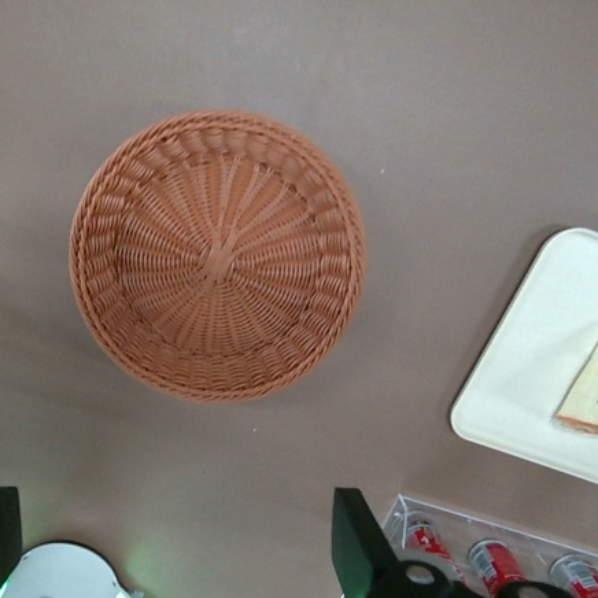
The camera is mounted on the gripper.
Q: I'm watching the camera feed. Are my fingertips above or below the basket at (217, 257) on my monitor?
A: Below.
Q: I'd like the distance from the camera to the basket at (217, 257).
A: 567 mm.
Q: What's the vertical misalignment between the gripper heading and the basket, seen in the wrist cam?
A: 56 mm up.
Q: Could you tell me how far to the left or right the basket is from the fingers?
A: 11 mm to the right.
